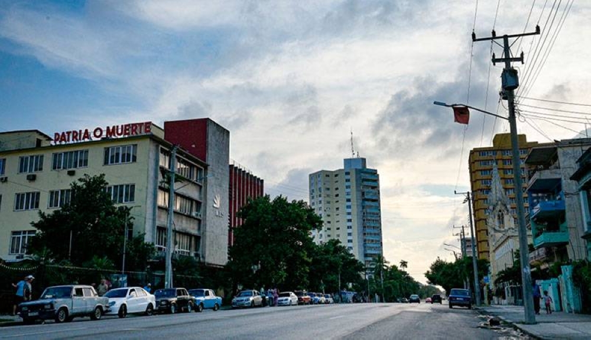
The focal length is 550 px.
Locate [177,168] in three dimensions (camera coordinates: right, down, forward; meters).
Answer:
(-12.55, -0.19, 58.38)

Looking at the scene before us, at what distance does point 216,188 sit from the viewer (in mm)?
66375

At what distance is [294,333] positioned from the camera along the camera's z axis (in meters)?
15.5

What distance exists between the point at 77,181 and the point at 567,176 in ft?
148

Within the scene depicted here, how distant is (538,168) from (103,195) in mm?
36848

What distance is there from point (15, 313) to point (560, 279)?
33212 millimetres

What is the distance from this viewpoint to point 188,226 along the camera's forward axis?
59969 mm

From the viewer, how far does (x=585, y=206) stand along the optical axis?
34938mm

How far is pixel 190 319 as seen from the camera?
23172mm

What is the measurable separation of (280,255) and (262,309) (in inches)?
803

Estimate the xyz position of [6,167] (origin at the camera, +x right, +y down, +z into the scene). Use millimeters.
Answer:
(-30570, -313, 58094)

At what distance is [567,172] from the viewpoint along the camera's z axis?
43.3 m

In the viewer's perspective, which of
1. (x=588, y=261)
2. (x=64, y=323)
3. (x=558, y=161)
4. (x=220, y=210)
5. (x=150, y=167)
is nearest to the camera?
(x=64, y=323)

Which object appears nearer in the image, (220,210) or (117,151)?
(117,151)

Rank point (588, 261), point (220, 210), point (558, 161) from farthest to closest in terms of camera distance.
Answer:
point (220, 210) → point (558, 161) → point (588, 261)

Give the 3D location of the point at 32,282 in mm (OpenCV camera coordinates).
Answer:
(-14522, 6207, 30328)

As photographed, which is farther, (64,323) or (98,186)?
(98,186)

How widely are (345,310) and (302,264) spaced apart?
2685 cm

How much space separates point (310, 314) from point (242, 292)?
22293mm

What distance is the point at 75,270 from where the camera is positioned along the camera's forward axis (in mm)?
33656

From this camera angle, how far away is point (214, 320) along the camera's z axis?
2130 cm

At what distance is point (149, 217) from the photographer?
2044 inches
